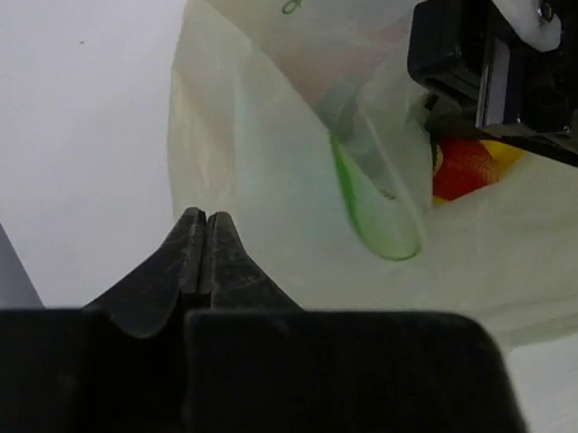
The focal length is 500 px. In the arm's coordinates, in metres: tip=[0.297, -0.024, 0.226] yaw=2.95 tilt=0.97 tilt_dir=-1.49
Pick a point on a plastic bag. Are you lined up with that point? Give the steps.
Plastic bag: at (518, 257)
Going straight down, the gripper lands at: (334, 193)
Error right in the image ≈ 0.110 m
Error up in the image ≈ -0.035 m
Image right, in the arm's axes = (cos(yaw), sin(yaw)) = (cos(2.95), sin(2.95)) = (-0.982, 0.190)
Image up, in the arm's axes = (-sin(yaw), cos(yaw)) = (-0.190, -0.982)
Move = error right * image right + error up * image up = 0.110 * (-0.982, 0.190) + (-0.035) * (-0.190, -0.982) = (-0.101, 0.055) m
New position = tip + move = (0.297, -0.024) + (-0.101, 0.055) = (0.196, 0.031) m
Distance to move = sqrt((-0.101)^2 + 0.055^2) = 0.115 m
Lined up (within 0.02 m)? 0.115 >= 0.02, so no
